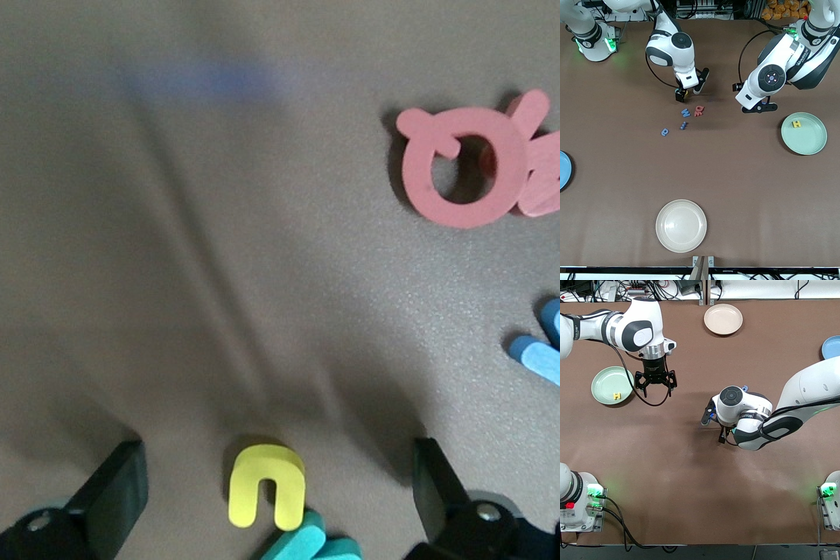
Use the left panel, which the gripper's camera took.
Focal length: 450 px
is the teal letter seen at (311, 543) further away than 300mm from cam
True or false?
false
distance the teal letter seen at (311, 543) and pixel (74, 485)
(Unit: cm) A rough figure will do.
8cm
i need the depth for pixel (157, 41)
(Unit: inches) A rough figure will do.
5in
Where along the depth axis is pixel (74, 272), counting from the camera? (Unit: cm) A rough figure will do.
14cm
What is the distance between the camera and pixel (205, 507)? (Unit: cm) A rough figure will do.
15cm
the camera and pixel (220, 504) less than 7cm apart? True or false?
false
